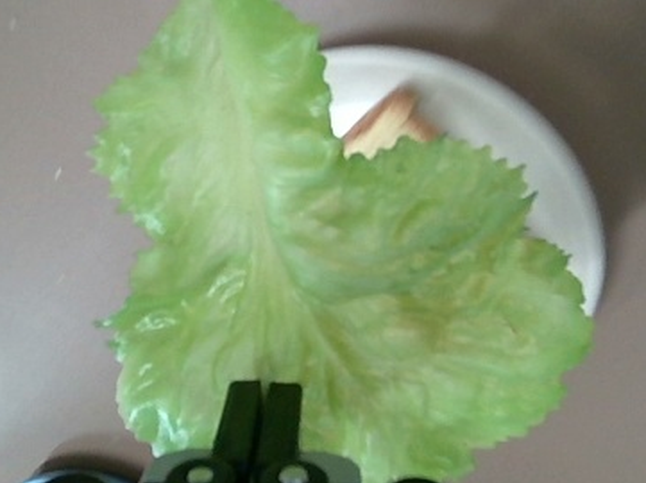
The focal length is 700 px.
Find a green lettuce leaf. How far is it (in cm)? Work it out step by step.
Position in the image: (383, 281)
Endpoints: (106, 127), (498, 439)
Span in pixels = sqrt((498 - 106)**2 + (439 - 127)**2) = 501 px
True span ~ 12.0 cm
Depth = focal length * true span / span in pixels = 700 * 12.0 / 501 = 16.8 cm
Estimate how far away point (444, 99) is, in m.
0.298
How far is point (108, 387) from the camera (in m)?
0.469
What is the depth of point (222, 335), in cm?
16.0
